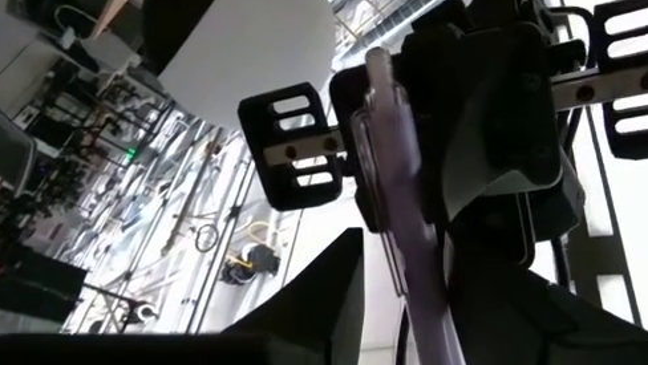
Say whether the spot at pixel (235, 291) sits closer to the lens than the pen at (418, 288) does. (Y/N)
N
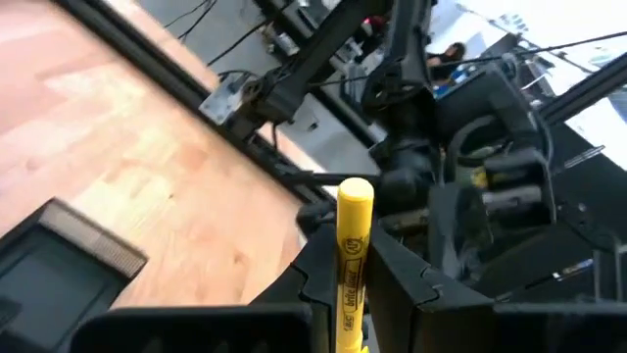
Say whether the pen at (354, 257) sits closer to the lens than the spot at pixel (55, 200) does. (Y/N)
Y
